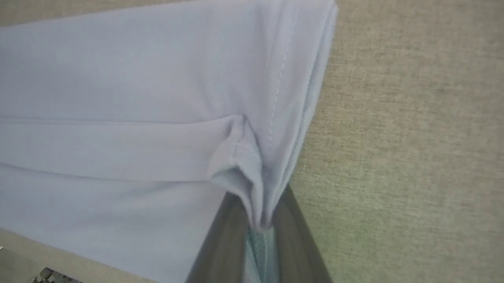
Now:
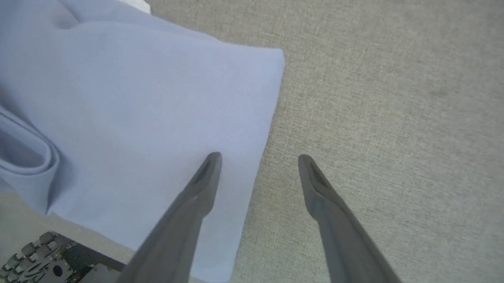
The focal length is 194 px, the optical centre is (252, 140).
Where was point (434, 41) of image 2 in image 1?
out of view
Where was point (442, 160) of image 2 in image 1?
[340, 103]
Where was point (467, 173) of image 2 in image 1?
[388, 114]
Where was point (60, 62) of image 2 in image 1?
out of view
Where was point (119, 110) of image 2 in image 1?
out of view
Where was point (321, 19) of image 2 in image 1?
out of view
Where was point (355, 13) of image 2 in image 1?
out of view
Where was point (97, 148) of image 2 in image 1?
out of view
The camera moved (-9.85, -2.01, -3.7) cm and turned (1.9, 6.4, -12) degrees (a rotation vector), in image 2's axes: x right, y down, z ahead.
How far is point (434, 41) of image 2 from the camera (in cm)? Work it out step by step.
In image 1: out of view, so can't triangulate
Estimated depth ≈ 12.5 cm
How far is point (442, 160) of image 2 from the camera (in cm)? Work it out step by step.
In image 1: (340, 103)
Lens distortion: too large to triangulate
Estimated depth ≈ 13.1 cm
